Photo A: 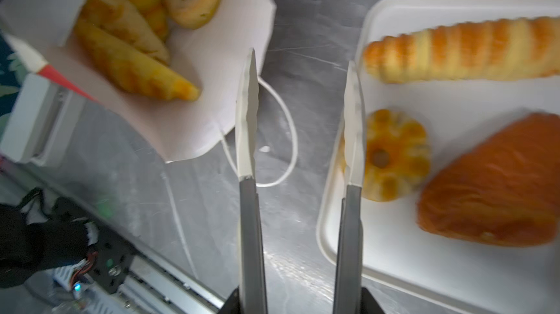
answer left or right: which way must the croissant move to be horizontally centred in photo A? left
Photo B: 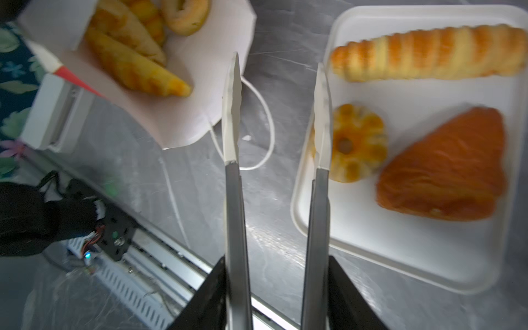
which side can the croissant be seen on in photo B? right
